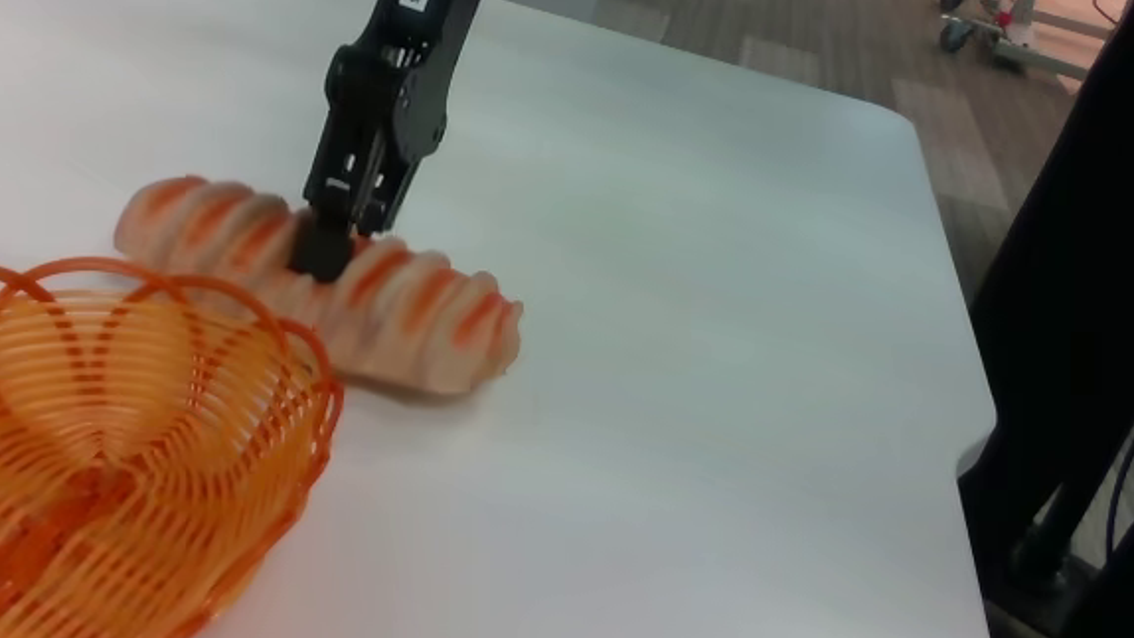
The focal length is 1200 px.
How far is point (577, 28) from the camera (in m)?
0.80
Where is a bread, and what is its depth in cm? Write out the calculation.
Pixel: (419, 324)
Edges: (120, 214), (513, 359)
Apparent size = √((513 - 120)² + (359 - 214)²) = 419 px
Actual size ≈ 14.4 cm
Distance from the camera = focal length · actual size / apparent size = 1200 · 14.4 / 419 = 41.2 cm
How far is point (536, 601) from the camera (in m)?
0.33
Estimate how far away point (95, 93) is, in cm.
54.9
